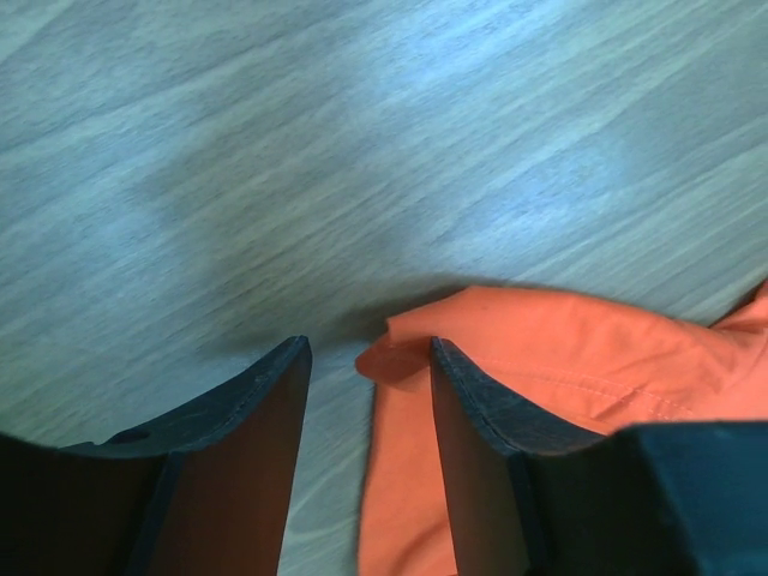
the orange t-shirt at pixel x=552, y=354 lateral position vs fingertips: right by 7.1 centimeters
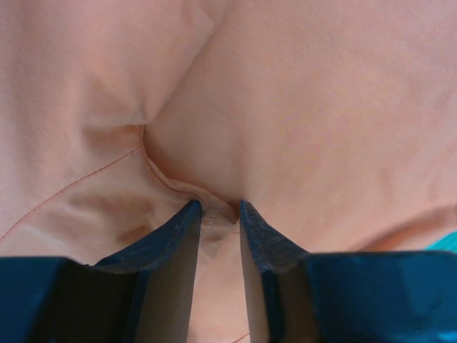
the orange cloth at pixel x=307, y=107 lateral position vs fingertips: right by 4.2 centimeters
